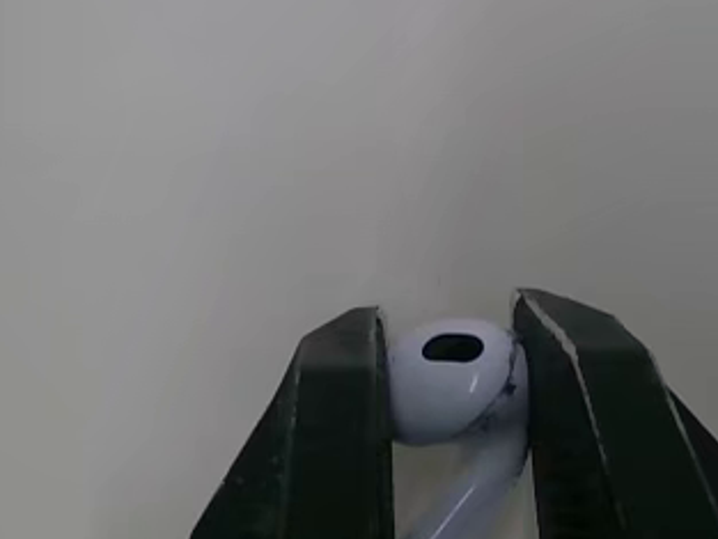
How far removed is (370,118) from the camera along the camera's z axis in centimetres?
10.2

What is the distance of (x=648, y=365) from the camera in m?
0.076

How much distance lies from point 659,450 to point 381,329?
0.106 ft

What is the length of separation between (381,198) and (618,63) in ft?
0.102

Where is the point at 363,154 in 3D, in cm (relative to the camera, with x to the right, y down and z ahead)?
(0.1, -1.3, 10.4)

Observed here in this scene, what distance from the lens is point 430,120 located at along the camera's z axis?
0.340ft

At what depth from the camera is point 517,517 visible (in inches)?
3.68

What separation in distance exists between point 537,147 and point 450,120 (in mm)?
11

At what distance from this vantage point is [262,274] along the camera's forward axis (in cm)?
10.3

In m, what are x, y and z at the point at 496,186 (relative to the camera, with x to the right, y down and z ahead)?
(0.016, -0.009, 0.101)

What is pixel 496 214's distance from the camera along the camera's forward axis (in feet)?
0.335

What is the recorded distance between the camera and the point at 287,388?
3.09 inches

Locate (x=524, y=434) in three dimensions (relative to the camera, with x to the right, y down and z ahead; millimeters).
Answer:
(17, 17, 92)

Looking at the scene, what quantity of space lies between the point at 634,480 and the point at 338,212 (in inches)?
1.88

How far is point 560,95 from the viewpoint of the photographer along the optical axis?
103 mm

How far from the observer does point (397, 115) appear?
0.102 meters
